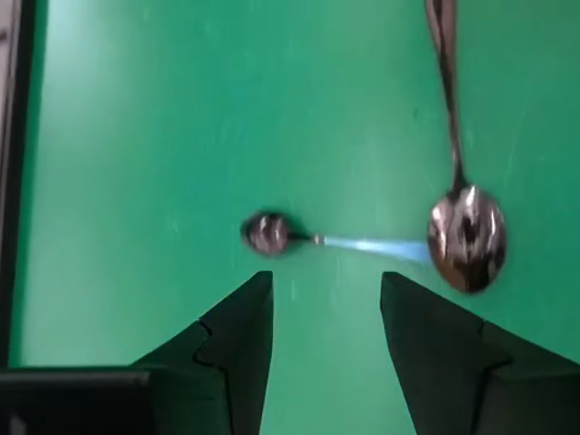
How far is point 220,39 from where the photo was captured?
33.9cm

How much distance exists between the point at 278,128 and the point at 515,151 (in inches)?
6.44

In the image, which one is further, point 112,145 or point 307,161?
point 112,145

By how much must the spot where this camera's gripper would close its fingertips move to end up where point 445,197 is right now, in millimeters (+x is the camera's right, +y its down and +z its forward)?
(85, -32, 130)

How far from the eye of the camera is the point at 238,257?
307 millimetres

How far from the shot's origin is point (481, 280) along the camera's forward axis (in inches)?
8.34

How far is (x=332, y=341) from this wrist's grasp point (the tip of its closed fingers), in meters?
0.17

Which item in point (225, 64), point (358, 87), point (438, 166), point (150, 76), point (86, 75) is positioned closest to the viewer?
point (438, 166)

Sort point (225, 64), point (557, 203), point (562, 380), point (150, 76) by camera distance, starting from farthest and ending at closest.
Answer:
point (150, 76), point (225, 64), point (557, 203), point (562, 380)

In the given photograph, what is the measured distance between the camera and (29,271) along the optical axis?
42.6cm

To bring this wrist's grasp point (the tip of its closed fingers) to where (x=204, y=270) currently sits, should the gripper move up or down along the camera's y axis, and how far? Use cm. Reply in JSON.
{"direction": "down", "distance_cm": 2.3}

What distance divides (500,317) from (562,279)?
0.127ft

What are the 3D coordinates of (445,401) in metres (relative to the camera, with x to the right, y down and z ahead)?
(0.028, 0.034, 0.070)

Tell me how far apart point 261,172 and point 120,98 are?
18.5cm

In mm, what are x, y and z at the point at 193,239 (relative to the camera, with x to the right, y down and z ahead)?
(-80, 19, 328)

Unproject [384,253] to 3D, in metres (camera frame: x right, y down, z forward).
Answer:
(0.063, 0.024, 0.258)

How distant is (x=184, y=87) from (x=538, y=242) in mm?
300

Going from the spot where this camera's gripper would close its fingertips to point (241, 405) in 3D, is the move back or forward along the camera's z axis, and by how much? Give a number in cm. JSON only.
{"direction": "back", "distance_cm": 4.2}

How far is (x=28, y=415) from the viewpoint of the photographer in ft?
0.12

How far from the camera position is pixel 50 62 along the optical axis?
17.40 inches

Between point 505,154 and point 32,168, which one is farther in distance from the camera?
point 32,168

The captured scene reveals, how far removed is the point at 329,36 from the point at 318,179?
0.357ft

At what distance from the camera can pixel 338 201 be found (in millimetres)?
277

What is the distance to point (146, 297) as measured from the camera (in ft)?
1.13

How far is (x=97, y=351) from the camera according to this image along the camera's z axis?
36.7cm

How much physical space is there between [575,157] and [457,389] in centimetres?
21.1
